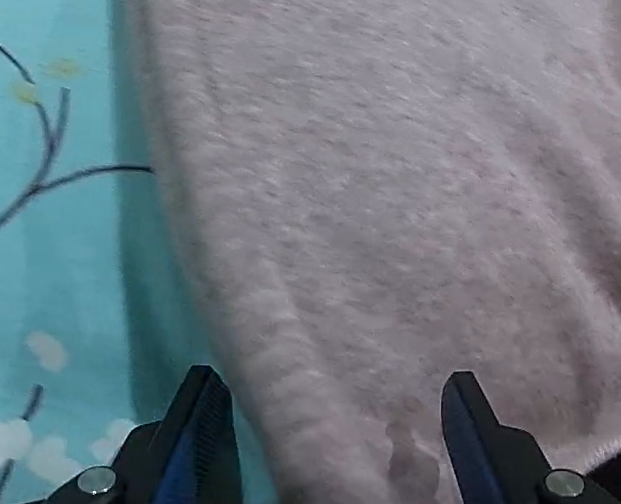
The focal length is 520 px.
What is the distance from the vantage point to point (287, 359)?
10.5cm

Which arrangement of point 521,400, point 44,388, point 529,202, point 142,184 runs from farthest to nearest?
point 529,202
point 521,400
point 142,184
point 44,388

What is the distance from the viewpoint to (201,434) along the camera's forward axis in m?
0.097

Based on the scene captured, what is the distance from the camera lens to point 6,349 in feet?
0.312

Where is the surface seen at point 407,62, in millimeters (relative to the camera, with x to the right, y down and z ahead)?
(34, -67, 176)

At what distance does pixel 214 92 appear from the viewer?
13.7 cm

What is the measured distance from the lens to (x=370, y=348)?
0.427 feet

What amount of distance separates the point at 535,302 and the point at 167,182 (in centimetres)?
11.6

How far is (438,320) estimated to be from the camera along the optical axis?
141 mm

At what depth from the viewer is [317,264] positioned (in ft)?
0.430

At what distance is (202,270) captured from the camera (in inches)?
4.37

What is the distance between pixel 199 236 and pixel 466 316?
0.079 metres

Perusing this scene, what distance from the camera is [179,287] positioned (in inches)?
4.65

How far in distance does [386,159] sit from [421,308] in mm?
45

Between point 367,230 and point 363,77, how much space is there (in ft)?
0.183

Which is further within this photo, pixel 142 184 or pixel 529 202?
pixel 529 202

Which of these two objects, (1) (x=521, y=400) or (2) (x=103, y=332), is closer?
(2) (x=103, y=332)

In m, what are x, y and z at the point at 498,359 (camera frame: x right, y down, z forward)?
(0.055, 0.032, 0.146)

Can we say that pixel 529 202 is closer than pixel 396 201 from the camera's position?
No

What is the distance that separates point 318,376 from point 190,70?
0.086 meters

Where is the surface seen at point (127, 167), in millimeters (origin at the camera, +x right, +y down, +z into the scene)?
(-45, -21, 122)

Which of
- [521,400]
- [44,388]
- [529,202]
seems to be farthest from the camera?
[529,202]

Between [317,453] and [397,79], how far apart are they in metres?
0.125
